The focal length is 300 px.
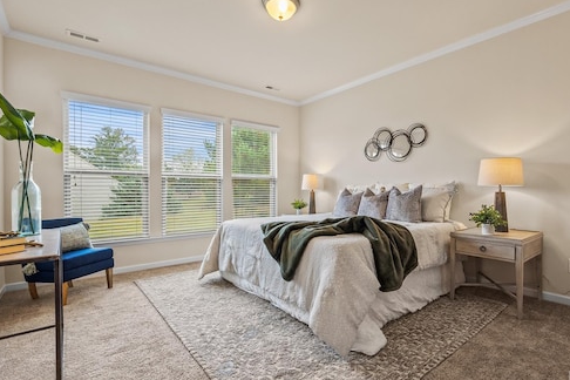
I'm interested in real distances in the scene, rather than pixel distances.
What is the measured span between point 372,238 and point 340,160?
2843mm

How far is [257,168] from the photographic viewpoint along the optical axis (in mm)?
5362

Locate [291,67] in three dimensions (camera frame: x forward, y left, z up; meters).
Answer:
(4.21, -0.11, 1.69)

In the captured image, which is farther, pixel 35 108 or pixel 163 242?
pixel 163 242

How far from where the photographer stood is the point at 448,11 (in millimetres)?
2737

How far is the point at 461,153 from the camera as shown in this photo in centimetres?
333

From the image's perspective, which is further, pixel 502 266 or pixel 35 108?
pixel 35 108

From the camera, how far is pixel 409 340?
6.71ft

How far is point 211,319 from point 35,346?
114 cm

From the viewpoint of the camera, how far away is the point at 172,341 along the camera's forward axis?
2.24 m

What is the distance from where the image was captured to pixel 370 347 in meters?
1.92

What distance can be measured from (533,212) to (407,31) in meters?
2.26

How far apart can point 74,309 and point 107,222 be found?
1.37 m

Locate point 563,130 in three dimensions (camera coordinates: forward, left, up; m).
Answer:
(2.56, -2.59, 0.55)

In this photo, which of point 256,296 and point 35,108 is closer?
point 256,296

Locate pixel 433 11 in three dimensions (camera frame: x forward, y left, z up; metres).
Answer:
(2.75, -1.42, 1.70)

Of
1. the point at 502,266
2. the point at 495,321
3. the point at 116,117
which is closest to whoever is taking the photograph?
the point at 495,321

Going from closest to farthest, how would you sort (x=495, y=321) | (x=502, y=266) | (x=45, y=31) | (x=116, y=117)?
(x=495, y=321)
(x=502, y=266)
(x=45, y=31)
(x=116, y=117)

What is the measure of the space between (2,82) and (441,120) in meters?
4.82

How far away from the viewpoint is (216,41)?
3560 mm

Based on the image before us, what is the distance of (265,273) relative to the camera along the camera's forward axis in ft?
9.11

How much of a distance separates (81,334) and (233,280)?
1.34 meters

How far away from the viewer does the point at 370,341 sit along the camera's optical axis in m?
1.96
